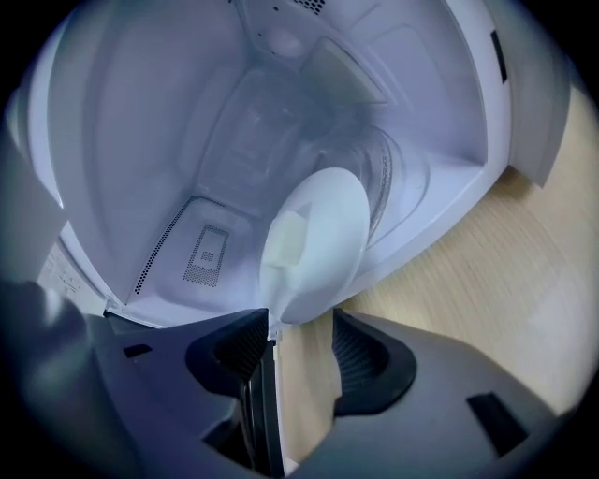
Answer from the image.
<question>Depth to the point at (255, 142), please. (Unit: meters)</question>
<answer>0.225 meters.</answer>
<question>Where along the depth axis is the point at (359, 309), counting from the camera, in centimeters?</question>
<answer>12.6 centimeters.</answer>
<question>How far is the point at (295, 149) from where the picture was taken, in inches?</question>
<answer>9.5 inches.</answer>
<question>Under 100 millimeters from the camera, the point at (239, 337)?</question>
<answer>Yes.</answer>
